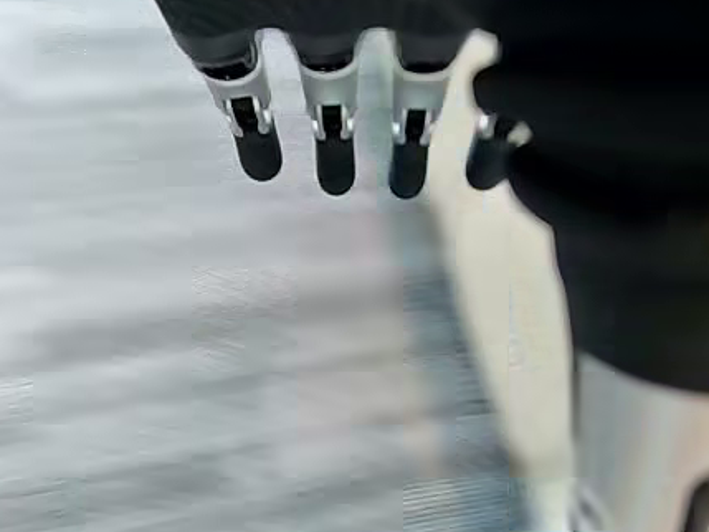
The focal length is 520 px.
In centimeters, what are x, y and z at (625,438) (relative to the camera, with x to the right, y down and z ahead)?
(4.1, 2.6, 7.4)

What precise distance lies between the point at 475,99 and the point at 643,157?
0.019m

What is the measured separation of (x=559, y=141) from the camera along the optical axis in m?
0.053

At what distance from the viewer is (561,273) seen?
6.6cm

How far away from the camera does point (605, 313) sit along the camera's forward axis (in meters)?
0.062

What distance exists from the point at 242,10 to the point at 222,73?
0.244 feet

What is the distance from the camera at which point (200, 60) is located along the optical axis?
124 millimetres

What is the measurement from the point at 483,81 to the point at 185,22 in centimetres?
4.4

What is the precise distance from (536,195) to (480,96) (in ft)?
0.044

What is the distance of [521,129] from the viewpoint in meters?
0.106

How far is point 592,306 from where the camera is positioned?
6.3 cm

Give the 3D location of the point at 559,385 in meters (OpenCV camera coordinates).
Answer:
(0.162, 0.095, 0.392)

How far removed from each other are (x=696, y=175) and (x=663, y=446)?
45 mm

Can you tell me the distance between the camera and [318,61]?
4.35 inches

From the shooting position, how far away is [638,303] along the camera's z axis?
0.189 ft

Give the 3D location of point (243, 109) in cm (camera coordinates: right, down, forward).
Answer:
(-3.3, -4.8, 16.4)

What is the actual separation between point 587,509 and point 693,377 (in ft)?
0.132

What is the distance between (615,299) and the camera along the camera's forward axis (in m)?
0.060
